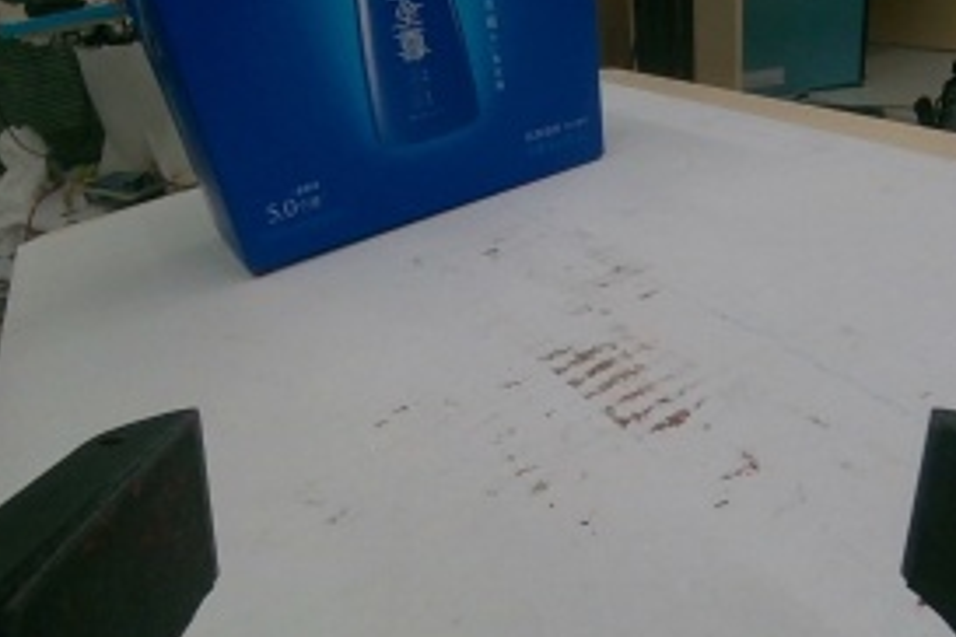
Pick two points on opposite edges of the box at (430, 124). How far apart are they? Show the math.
Real span ≈ 25.6 cm
Endpoints: (180, 124), (600, 124)
Span in the image = 600 − 180 = 420 px
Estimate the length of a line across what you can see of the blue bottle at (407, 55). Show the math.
Real span ≈ 5.7 cm
Endpoints: (367, 63), (463, 46)
Span in the image = √((463 − 367)² + (63 − 46)²) = 97 px
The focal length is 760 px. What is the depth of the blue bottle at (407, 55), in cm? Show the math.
Distance from the camera = focal length × real span / span in the image = 760 × 5.7 / 97 = 44.7 cm
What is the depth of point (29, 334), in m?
0.430
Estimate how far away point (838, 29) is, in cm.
277.5
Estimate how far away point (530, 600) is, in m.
0.211
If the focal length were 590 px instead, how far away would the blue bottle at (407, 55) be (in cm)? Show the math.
Distance from the camera = focal length × real span / span in the image = 590 × 5.7 / 97 = 34.7 cm
